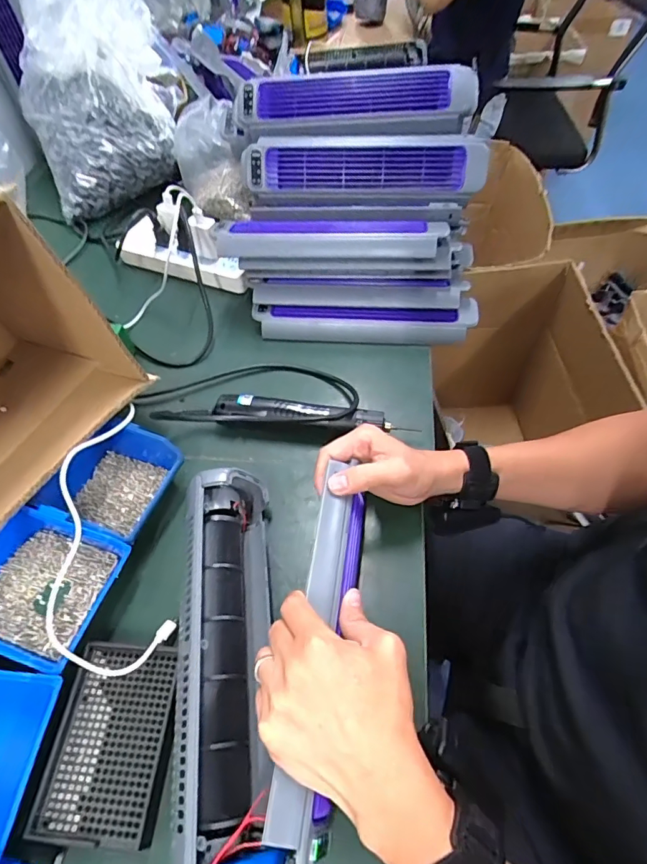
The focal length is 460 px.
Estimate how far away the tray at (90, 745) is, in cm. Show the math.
Opposite edges: (128, 646), (86, 846)
Physical span: about 16.7 cm
Span in the image = sqrt((128 - 86)^2 + (846 - 646)^2) = 204 px
Distance = focal length * physical span / span in the image = 460 * 16.7 / 204 = 37.7 cm
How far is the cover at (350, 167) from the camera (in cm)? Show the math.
Opposite edges: (242, 167), (488, 167)
Physical span: about 31.6 cm
Span in the image = 488 - 242 = 246 px
Distance = focal length * physical span / span in the image = 460 * 31.6 / 246 = 59.1 cm
